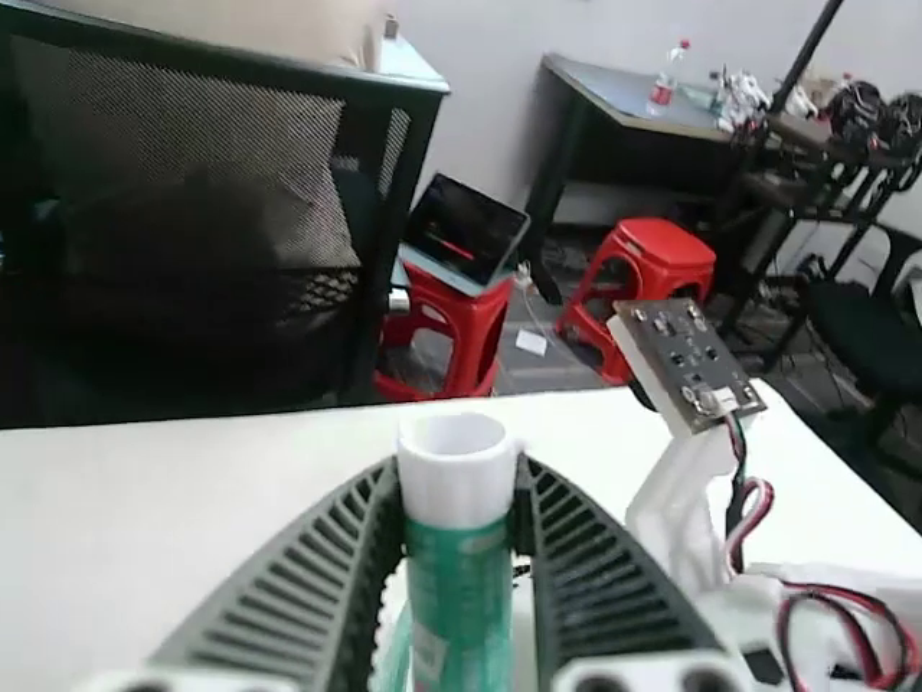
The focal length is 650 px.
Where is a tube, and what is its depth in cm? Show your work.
Position in the image: (454, 578)
Edges: (408, 552), (510, 552)
Span in pixels = 510 - 408 = 102 px
Physical span ≈ 1.9 cm
Distance from the camera = focal length × physical span / span in pixels = 650 × 1.9 / 102 = 12.1 cm
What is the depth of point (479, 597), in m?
0.12
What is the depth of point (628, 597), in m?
0.09
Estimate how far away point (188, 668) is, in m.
0.08
